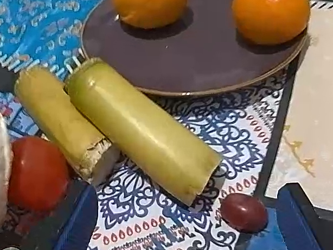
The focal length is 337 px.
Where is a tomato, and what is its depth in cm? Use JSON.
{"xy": [38, 174], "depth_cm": 19.2}
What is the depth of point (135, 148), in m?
0.190
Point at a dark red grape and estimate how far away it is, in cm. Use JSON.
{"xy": [244, 212], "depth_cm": 17.9}
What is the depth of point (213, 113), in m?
0.235
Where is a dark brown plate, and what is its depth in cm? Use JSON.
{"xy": [195, 58], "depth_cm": 27.1}
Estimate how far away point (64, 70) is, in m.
0.283
